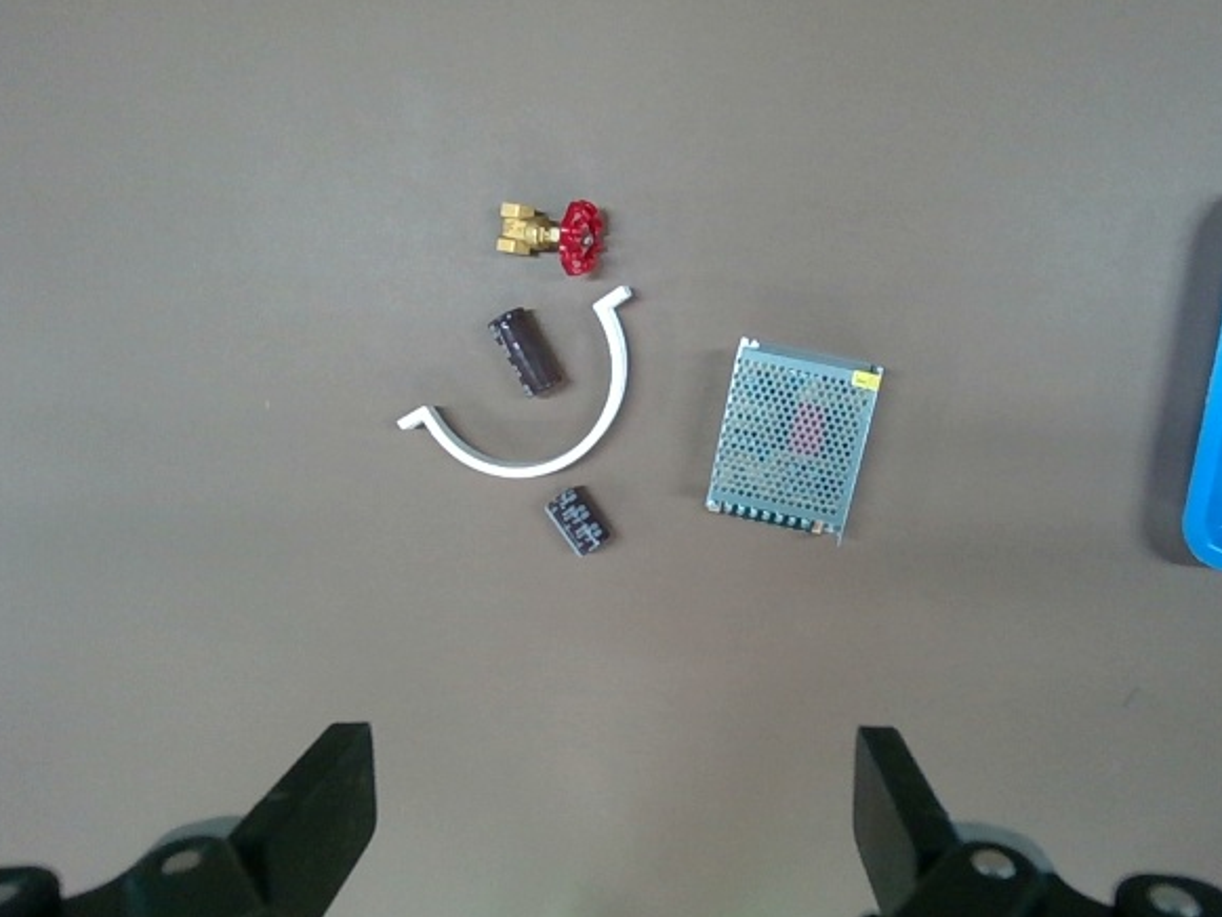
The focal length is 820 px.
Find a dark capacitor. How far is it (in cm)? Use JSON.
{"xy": [516, 329], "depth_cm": 58.6}
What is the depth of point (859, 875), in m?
0.664
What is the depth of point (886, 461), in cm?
60.2
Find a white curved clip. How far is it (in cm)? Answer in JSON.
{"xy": [428, 417], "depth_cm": 60.4}
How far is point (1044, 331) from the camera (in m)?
0.575
